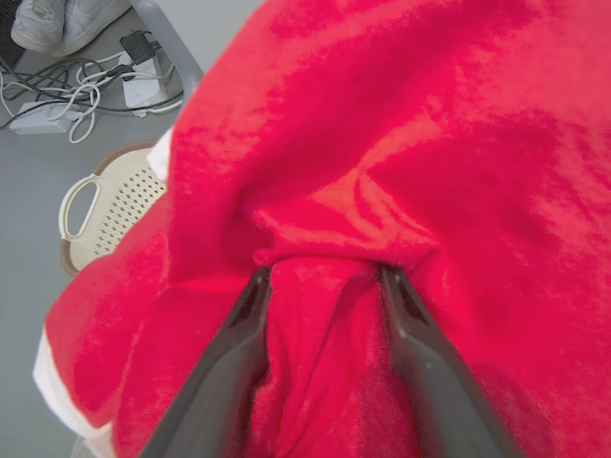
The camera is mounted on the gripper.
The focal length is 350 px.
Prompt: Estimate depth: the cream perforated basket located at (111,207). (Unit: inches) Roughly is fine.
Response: around 22 inches

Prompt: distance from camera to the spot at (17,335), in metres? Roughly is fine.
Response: around 0.66 metres

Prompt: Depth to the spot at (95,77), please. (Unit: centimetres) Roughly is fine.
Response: around 88 centimetres

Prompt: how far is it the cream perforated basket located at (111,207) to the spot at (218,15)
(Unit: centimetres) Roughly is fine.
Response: around 33 centimetres

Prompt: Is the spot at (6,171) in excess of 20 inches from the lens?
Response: yes

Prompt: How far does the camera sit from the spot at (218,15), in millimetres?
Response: around 517 millimetres

